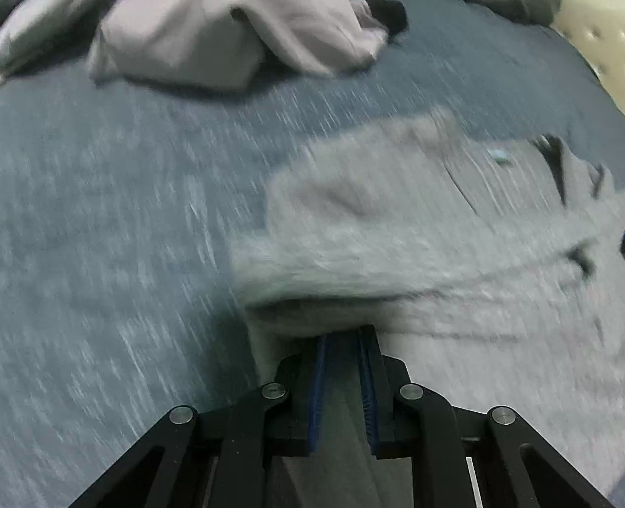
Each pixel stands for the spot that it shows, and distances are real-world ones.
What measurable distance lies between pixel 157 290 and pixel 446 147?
177 millimetres

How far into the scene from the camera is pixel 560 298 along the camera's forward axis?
0.147 meters

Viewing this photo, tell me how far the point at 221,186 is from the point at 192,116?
62 mm

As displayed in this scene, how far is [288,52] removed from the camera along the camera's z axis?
187 mm

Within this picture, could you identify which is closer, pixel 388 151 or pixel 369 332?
pixel 369 332

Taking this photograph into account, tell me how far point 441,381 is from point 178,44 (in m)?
0.232

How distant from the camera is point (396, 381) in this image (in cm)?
8.4

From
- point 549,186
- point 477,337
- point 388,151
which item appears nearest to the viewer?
point 477,337

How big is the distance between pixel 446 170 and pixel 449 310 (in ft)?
0.278

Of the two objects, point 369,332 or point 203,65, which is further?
point 203,65

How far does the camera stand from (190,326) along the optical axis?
0.125 meters

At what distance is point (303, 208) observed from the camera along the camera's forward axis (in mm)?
144

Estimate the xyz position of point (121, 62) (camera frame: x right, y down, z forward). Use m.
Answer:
(-0.147, -0.141, 0.168)

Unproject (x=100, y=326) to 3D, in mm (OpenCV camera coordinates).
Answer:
(-98, 32, 117)

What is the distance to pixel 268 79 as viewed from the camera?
20.0cm

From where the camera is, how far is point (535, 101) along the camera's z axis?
28.5 cm

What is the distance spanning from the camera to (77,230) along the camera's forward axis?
13.1 cm

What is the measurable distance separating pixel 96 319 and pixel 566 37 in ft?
3.977

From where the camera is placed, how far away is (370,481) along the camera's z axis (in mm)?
104

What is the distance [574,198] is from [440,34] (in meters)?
0.274

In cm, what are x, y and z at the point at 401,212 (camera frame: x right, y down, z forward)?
(4.3, -2.0, 14.8)

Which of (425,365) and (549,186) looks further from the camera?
(549,186)

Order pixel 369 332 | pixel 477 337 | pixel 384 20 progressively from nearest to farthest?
pixel 369 332, pixel 477 337, pixel 384 20
